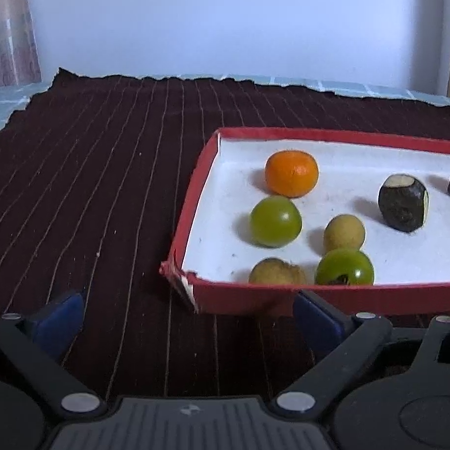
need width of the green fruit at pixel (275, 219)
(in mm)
Around 34 millimetres
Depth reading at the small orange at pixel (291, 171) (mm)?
Around 276 millimetres
